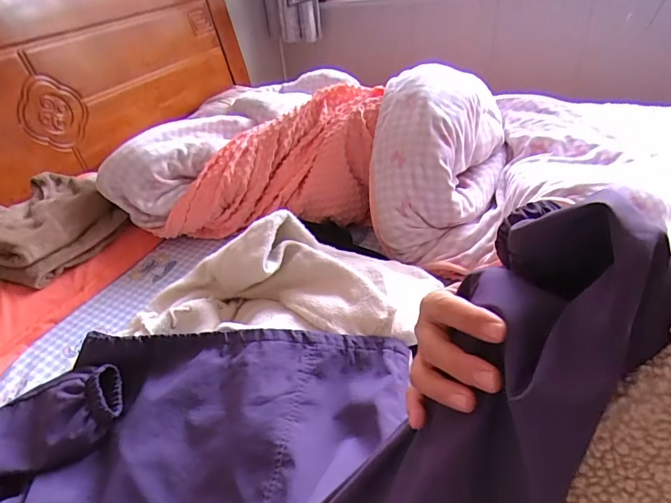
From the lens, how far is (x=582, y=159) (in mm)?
982

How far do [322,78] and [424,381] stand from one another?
1.567 metres

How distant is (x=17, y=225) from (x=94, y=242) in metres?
0.157

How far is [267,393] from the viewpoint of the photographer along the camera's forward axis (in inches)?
23.76

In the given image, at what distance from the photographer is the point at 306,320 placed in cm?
76.0

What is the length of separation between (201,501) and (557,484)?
45.9 centimetres

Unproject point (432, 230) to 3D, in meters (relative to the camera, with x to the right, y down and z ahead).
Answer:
(0.207, -0.044, 0.947)

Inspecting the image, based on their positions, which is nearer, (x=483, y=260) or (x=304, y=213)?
(x=483, y=260)

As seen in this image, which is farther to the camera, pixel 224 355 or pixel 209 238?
pixel 209 238

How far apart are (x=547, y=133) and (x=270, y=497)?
1046 mm

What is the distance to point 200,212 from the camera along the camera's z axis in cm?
111.0

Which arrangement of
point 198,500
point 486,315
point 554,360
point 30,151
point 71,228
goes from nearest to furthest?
point 554,360, point 486,315, point 198,500, point 71,228, point 30,151

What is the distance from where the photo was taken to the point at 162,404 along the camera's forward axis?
647 millimetres

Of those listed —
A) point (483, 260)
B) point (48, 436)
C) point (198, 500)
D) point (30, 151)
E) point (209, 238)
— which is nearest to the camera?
point (198, 500)

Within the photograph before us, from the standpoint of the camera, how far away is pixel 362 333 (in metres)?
0.694

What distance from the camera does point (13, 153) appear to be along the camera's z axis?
1326mm

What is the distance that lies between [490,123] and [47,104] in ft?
4.371

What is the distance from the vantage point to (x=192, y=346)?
714mm

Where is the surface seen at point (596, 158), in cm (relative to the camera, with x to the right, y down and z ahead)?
(56.7, -20.1, 96.7)

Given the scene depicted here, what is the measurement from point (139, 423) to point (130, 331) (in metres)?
0.227

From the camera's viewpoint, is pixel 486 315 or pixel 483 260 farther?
pixel 483 260

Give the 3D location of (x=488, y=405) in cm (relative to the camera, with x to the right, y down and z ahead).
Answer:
(8.8, 8.8, 25.6)

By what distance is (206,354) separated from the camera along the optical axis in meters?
0.698
